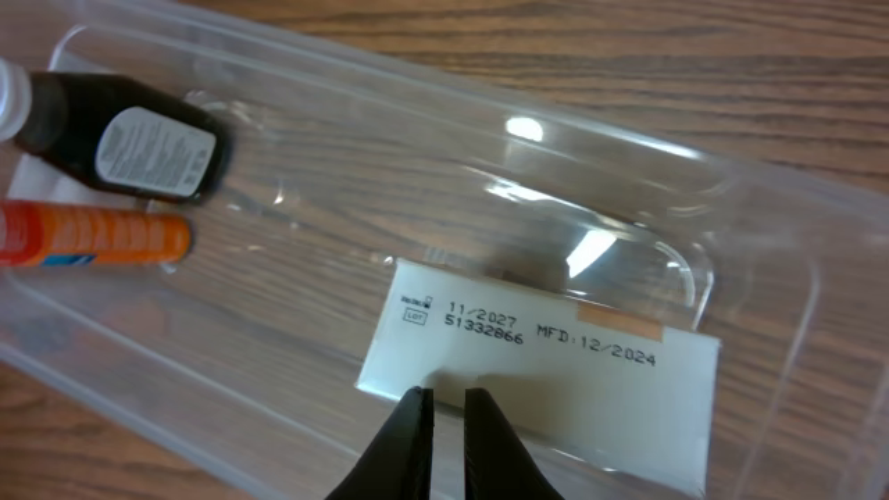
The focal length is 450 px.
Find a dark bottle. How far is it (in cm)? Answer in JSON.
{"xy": [125, 138], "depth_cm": 19.1}
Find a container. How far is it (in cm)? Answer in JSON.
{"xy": [778, 181], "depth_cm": 19.1}
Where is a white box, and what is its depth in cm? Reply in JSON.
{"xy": [556, 370], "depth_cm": 9.4}
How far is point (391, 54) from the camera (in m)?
0.232
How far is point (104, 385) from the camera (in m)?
0.269
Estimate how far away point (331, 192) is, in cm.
23.8
